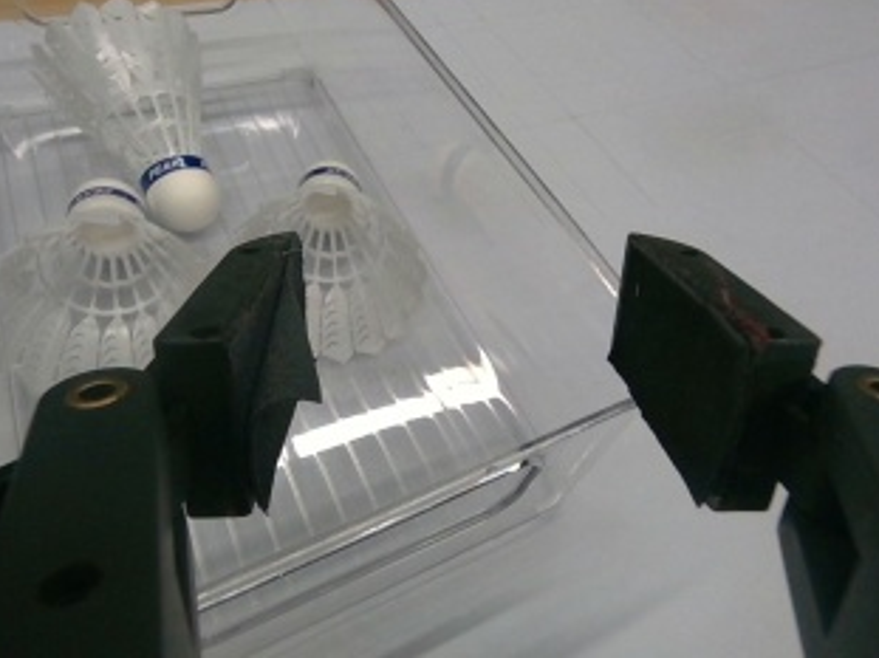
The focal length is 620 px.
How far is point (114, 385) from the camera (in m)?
0.075
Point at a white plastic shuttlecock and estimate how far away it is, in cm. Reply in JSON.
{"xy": [363, 269], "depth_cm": 23.6}
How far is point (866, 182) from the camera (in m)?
0.339
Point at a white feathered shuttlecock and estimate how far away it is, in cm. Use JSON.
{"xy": [80, 297], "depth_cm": 21.4}
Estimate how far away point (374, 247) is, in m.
0.235
